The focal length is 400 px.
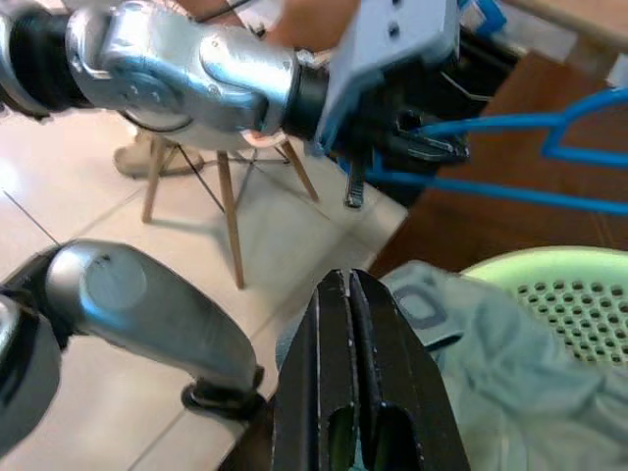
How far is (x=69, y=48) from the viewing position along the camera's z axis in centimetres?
22.2

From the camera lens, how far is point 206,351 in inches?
19.66

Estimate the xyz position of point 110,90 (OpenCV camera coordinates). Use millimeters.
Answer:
(-119, -81, 232)

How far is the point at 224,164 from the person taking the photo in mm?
960

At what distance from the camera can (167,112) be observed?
0.241m

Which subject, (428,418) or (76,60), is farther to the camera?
(76,60)

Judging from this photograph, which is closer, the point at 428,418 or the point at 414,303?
the point at 428,418

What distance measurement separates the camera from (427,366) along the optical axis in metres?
0.075

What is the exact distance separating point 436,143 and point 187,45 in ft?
0.510

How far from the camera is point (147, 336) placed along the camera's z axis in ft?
1.348

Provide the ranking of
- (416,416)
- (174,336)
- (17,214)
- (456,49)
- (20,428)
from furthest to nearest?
(17,214)
(174,336)
(20,428)
(456,49)
(416,416)

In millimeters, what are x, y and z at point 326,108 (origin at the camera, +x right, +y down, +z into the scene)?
(6, -68, 223)

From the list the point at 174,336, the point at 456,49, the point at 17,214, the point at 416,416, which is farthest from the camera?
the point at 17,214

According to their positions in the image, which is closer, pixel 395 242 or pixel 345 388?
pixel 345 388

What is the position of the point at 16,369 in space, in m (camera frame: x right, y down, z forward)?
(-0.205, 0.095, 0.274)

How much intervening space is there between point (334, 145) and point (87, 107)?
16.2 cm

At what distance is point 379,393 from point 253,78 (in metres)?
0.197

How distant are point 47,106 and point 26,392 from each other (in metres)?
0.198

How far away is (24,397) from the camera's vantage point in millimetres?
281

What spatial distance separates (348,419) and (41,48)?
0.877ft

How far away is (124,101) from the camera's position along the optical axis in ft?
0.780

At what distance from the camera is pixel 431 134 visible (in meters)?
0.248

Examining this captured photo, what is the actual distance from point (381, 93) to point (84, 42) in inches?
6.46
